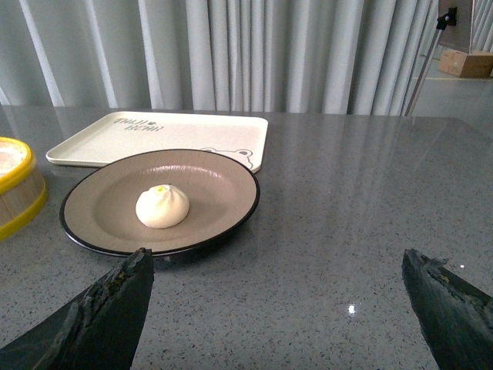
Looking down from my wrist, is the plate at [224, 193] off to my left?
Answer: yes
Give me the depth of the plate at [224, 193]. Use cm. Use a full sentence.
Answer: The depth of the plate at [224, 193] is 39.1 cm.
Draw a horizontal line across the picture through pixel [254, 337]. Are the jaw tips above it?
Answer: Yes.
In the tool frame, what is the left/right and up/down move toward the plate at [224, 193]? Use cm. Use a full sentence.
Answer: Aligning the claw with the plate at [224, 193] in the gripper's own frame takes 3.7 cm to the left and 13.2 cm down.
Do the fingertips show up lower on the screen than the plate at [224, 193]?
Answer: Yes.
